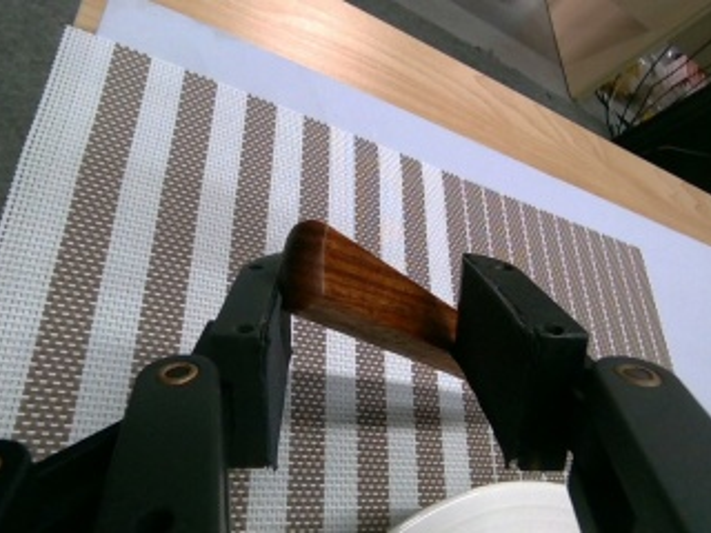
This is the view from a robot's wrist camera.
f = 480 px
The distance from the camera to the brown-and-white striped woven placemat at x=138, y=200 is 13.5cm.
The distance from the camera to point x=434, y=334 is 10.6cm.
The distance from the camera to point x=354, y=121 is 19.5cm.
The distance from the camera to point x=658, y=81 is 212.8cm.
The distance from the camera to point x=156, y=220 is 13.6cm.
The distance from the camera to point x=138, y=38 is 15.5cm.
